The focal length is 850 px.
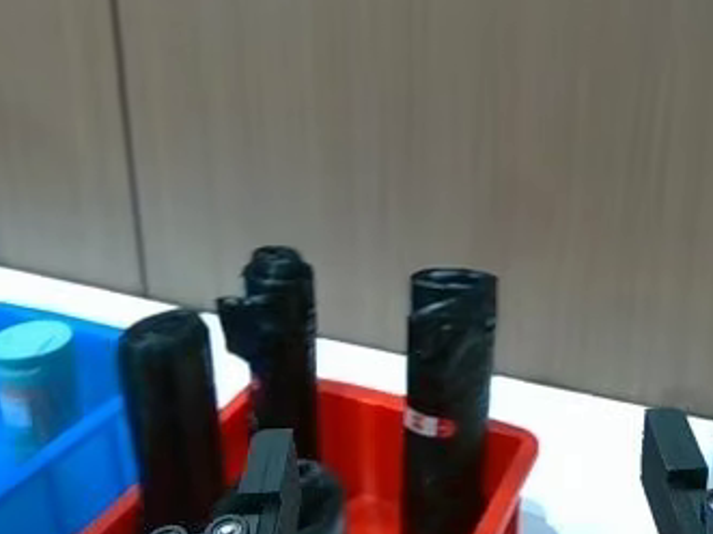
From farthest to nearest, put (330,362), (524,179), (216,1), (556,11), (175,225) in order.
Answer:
1. (175,225)
2. (330,362)
3. (216,1)
4. (524,179)
5. (556,11)

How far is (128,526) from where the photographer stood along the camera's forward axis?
17.03 inches

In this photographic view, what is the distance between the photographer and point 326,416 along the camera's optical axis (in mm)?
520

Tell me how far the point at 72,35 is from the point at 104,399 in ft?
1.035

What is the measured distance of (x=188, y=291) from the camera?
30.38 inches

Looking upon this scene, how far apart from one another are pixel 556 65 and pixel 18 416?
40.5 cm

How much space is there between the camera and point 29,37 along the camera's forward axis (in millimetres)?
736

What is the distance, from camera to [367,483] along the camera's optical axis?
0.528 metres

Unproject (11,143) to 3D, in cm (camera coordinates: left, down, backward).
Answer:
(30.9, -11.4, -79.4)

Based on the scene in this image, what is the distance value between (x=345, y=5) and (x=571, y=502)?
0.368 m

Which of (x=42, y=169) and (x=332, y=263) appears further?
(x=42, y=169)

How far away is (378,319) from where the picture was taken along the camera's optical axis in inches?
27.39

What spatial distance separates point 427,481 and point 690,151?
0.879 feet

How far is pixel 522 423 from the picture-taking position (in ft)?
1.991

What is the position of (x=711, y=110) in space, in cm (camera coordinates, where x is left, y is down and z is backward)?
(-22.5, -9.8, -51.0)

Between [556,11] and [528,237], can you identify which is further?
[528,237]

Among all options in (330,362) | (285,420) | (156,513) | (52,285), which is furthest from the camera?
(52,285)

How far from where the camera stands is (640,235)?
1.861 ft

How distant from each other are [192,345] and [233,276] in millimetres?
358

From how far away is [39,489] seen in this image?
46.8 centimetres

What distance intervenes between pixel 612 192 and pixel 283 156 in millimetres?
259

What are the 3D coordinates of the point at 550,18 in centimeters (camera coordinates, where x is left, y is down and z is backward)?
(-12.6, -16.2, -53.2)

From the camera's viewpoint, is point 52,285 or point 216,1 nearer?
point 216,1
